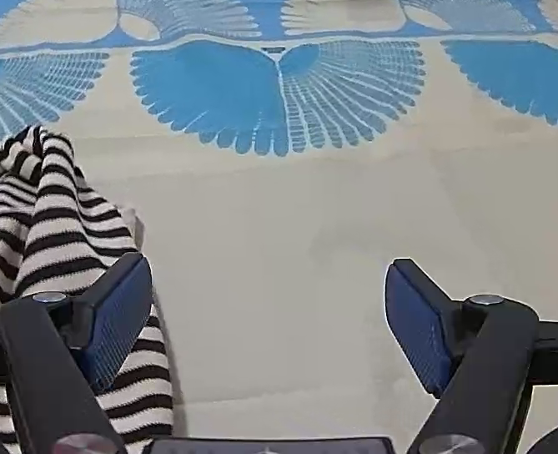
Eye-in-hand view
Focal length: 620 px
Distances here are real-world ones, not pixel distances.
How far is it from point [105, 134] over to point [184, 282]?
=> 15.6 centimeters.
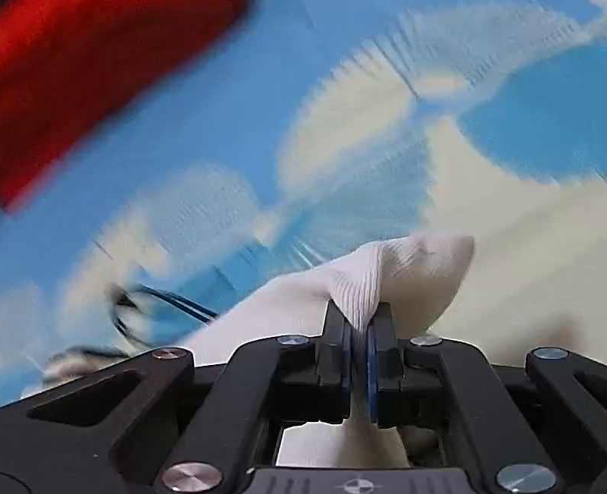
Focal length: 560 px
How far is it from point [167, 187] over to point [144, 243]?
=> 7.8 centimeters.
